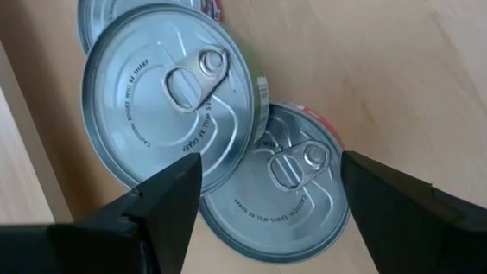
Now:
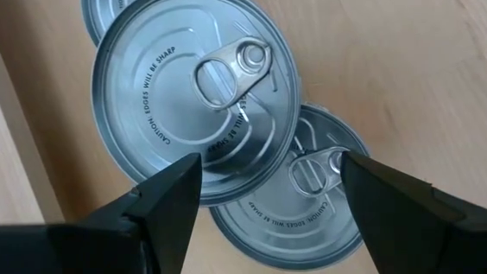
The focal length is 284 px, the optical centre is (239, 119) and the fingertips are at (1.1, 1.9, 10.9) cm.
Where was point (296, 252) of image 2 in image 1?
[281, 246]
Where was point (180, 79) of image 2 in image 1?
[154, 87]
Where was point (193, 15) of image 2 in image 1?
[161, 31]
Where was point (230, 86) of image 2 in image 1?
[196, 90]
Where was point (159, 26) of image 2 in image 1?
[134, 42]
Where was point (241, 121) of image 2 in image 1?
[208, 121]
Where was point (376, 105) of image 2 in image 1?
[353, 100]
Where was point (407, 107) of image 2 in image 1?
[384, 101]
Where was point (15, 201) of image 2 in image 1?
[29, 202]
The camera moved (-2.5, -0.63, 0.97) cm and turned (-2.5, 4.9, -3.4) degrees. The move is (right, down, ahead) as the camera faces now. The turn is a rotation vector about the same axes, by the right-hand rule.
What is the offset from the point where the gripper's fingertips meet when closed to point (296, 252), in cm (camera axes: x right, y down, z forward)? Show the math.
Match in image 1: (281, 246)
Lens distortion: small
Corrected for the turn = (281, 246) rotated by (2.5, -4.9, 3.4) degrees = (249, 232)
Parallax in x = 249 - 296 = -47 px
Pixels from centre = 249 - 239 = 10 px
Depth = (focal length × move right - pixels from centre × move ahead) / parallax = (284 × (-2.5) - 10 × 0.97) / (-47) = (-710 - 9.7) / (-47) = -719.7 / (-47) = 15.3 cm
Right of the camera = (x - centre x) × depth / focal length = (296 - 239) × 15.3 / 284 = 3.1 cm
Down from the camera = (y - centre y) × depth / focal length = (252 - 119) × 15.3 / 284 = 7.2 cm
Offset = (right, down, depth) - fingertips = (3.1, 7.2, 15.3) - (1.1, 1.9, 10.9) = (2.0, 5.3, 4.4) cm
Between the fingers? no
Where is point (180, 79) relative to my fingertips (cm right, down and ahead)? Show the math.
Match in image 1: (154, 87)
Lens distortion: small
Corrected for the turn = (154, 87) rotated by (2.5, -4.9, 3.4) degrees = (129, 67)
Parallax in x = 129 - 180 = -51 px
Pixels from centre = 129 - 239 = -110 px
Depth = (focal length × move right - pixels from centre × move ahead) / parallax = (284 × (-2.5) - (-110) × 0.97) / (-51) = (-710 - (-106.7)) / (-51) = -603.3 / (-51) = 11.8 cm
Right of the camera = (x - centre x) × depth / focal length = (180 - 239) × 11.8 / 284 = -2.5 cm
Down from the camera = (y - centre y) × depth / focal length = (79 - 119) × 11.8 / 284 = -1.7 cm
Offset = (right, down, depth) - fingertips = (-2.5, -1.7, 11.8) - (1.1, 1.9, 10.9) = (-3.6, -3.6, 0.9) cm
Between the fingers? no
